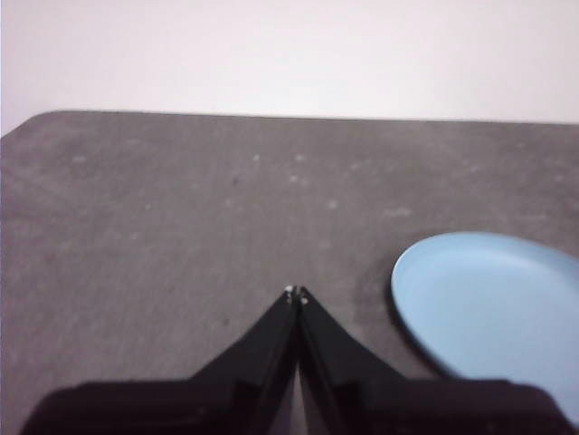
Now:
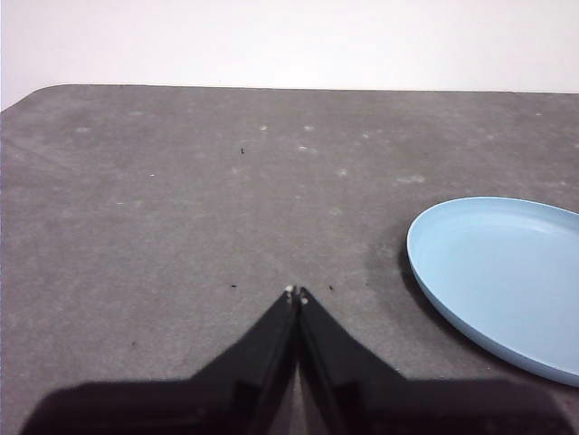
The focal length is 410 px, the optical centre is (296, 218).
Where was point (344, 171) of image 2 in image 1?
[333, 204]
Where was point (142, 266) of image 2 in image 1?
[138, 302]
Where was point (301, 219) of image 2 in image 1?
[292, 253]
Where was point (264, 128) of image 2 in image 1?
[257, 158]
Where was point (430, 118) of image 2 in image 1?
[416, 148]
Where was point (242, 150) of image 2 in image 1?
[235, 181]
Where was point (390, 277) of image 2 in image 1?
[376, 313]
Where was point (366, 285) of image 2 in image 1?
[354, 320]
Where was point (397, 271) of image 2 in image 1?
[383, 307]
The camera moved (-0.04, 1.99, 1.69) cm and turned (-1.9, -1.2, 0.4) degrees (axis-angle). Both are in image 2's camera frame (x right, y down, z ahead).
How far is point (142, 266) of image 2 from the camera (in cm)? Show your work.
In image 1: (138, 302)
Lens distortion: small
Corrected for the turn = (138, 302) rotated by (1.9, 1.2, -0.4) degrees = (149, 288)
Shift in y = 288 - 266 = 22 px
Pixels from centre = 288 - 218 = 70 px
Depth = (focal length * move down - pixels from centre * move ahead) / shift = (410 * 1.99 - 70 * 1.69) / 22 = (815.9 - 118.3) / 22 = 697.6 / 22 = 31.7 cm
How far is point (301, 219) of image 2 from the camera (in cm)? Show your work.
In image 1: (292, 253)
Lens distortion: small
Corrected for the turn = (292, 253) rotated by (1.9, 1.2, -0.4) degrees = (301, 239)
Shift in y = 239 - 219 = 20 px
Pixels from centre = 239 - 218 = 21 px
Depth = (focal length * move down - pixels from centre * move ahead) / shift = (410 * 1.99 - 21 * 1.69) / 20 = (815.9 - 35.49) / 20 = 780.41 / 20 = 39.0 cm
